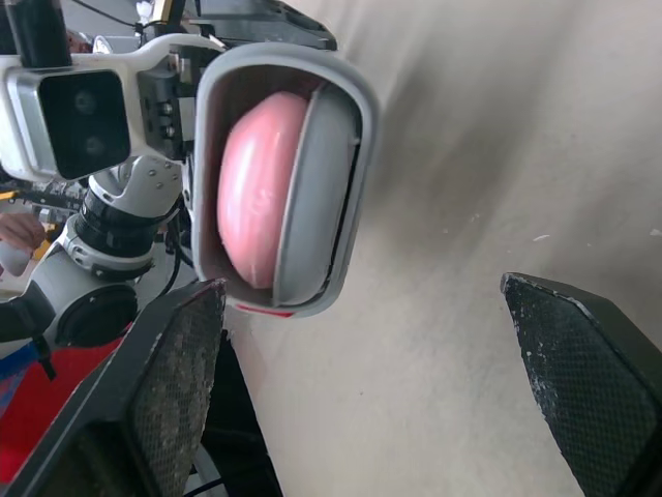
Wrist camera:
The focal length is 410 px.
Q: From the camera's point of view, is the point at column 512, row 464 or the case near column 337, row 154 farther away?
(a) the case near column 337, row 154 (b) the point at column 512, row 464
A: (b) the point at column 512, row 464
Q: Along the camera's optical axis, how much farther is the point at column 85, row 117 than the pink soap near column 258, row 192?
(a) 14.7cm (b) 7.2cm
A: (b) 7.2cm
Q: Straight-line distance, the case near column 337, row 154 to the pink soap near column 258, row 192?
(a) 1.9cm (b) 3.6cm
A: (a) 1.9cm
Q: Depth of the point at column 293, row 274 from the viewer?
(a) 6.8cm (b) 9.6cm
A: (b) 9.6cm
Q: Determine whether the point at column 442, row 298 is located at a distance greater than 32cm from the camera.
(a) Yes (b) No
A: (b) No
